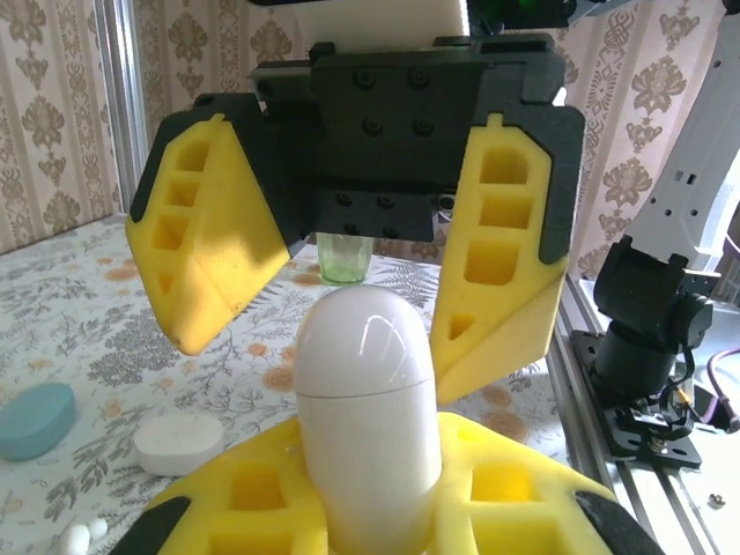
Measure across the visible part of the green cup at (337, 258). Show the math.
Real size ~ 7.0 cm
Opposite edges: (317, 257), (369, 261)
Apparent size = sqrt((369 - 317)**2 + (261 - 257)**2) = 52 px
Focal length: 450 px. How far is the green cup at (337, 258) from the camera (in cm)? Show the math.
Distance from the camera = focal length * real size / apparent size = 450 * 7.0 / 52 = 60.6 cm
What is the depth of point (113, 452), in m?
0.325
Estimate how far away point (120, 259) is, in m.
0.619
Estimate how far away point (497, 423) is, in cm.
39.2
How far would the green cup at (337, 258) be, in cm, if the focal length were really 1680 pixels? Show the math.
Distance from the camera = focal length * real size / apparent size = 1680 * 7.0 / 52 = 226.2 cm
